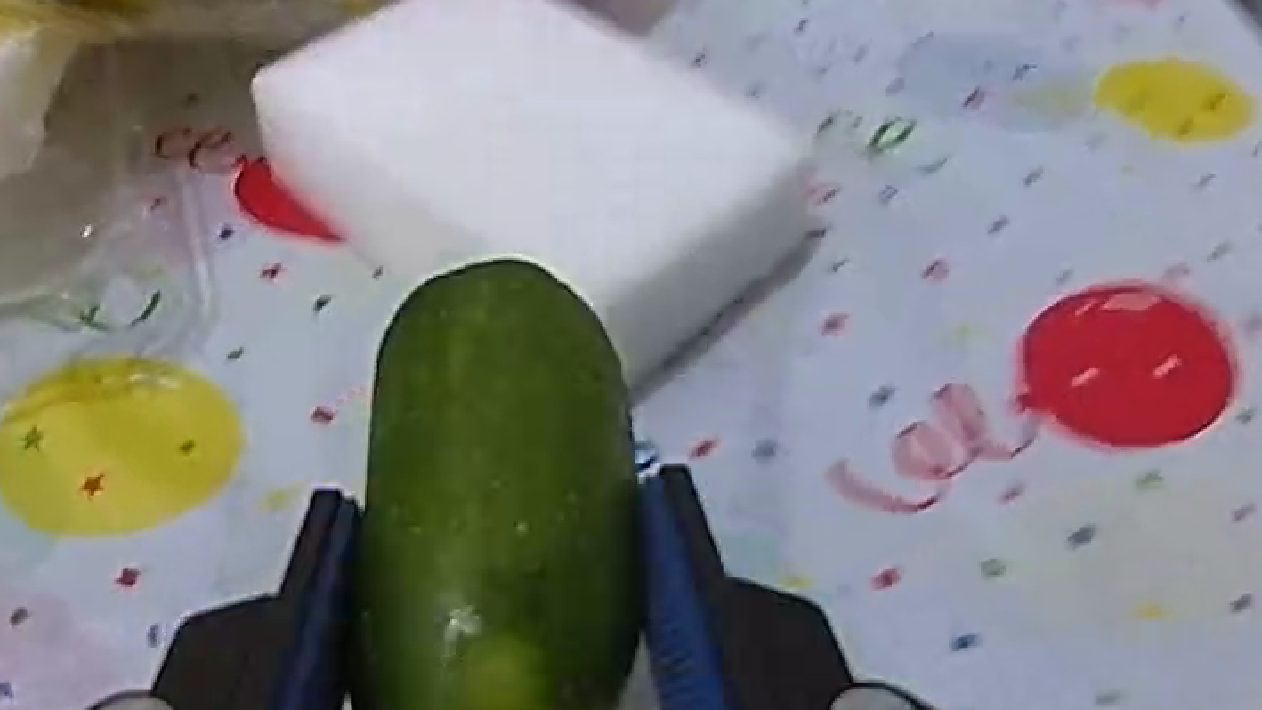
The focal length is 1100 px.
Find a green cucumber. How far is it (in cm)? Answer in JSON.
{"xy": [497, 550], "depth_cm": 10.0}
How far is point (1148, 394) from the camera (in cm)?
18.8
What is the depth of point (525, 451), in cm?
10.9
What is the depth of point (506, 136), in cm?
21.3
